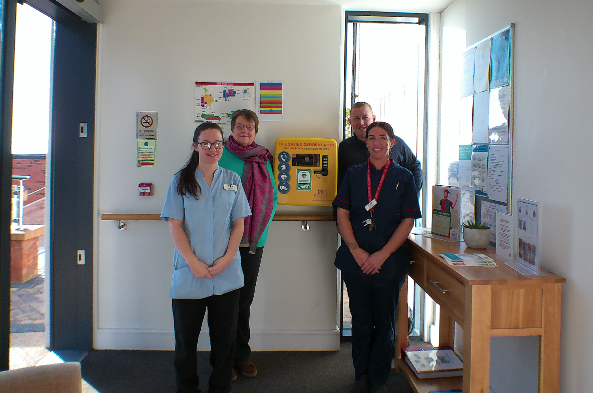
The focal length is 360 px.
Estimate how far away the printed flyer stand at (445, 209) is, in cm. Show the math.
Opposite edges: (447, 186), (446, 240)
Physical span ≈ 33.8 cm
Span in the image = √((447 - 446)² + (240 - 186)²) = 54 px
Depth = focal length · physical span / span in the image = 360 · 33.8 / 54 = 225.3 cm
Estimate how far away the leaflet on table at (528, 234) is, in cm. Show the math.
Opposite edges: (528, 199), (527, 267)
Physical span ≈ 30.3 cm
Span in the image = √((528 - 527)² + (267 - 199)²) = 68 px
Depth = focal length · physical span / span in the image = 360 · 30.3 / 68 = 160.4 cm
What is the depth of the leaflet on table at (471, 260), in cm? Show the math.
Opposite edges: (438, 254), (497, 266)
Physical span ≈ 29.6 cm
Span in the image = √((497 - 438)² + (266 - 254)²) = 60 px
Depth = focal length · physical span / span in the image = 360 · 29.6 / 60 = 177.6 cm
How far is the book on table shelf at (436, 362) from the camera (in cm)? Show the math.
Opposite edges: (407, 363), (461, 361)
Physical span ≈ 35.2 cm
Span in the image = √((461 - 407)² + (363 - 361)²) = 54 px
Depth = focal length · physical span / span in the image = 360 · 35.2 / 54 = 234.7 cm
